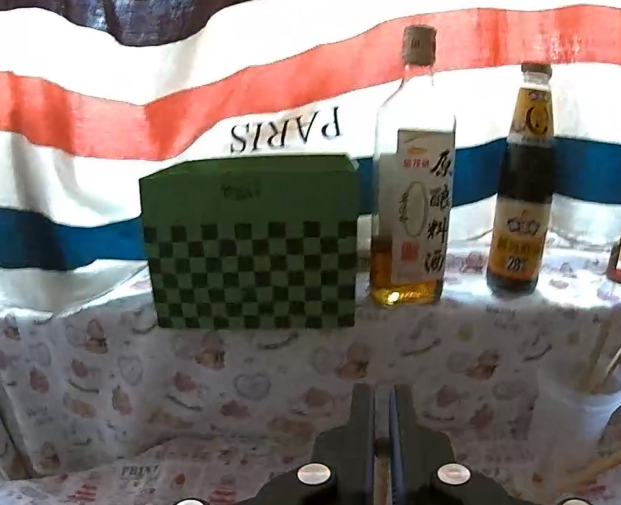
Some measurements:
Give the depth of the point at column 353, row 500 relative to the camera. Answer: 7.1 centimetres
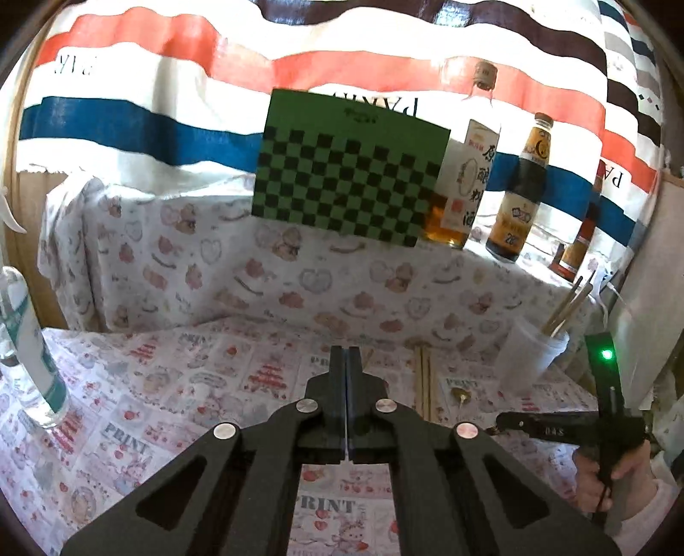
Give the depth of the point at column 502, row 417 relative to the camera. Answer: 23.2 centimetres
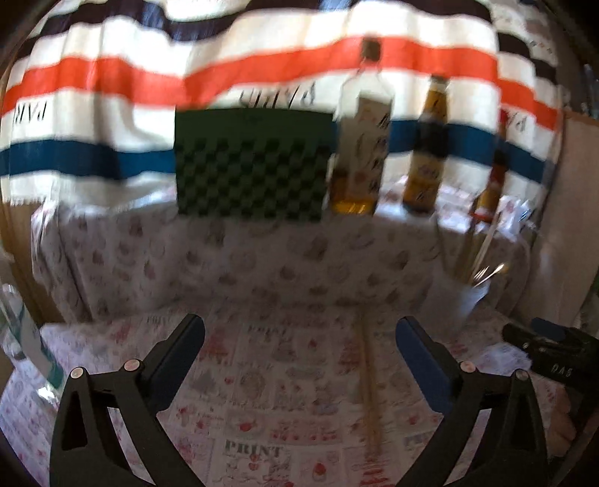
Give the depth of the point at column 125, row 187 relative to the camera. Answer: 27.3 centimetres
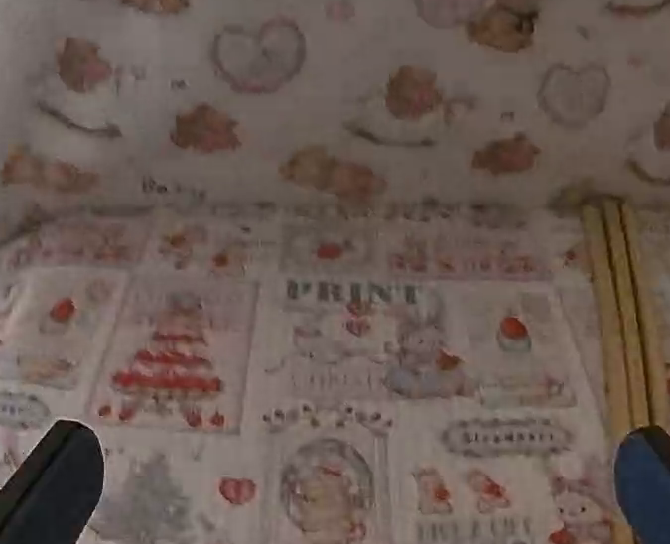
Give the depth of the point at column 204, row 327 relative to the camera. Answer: 22.3 centimetres
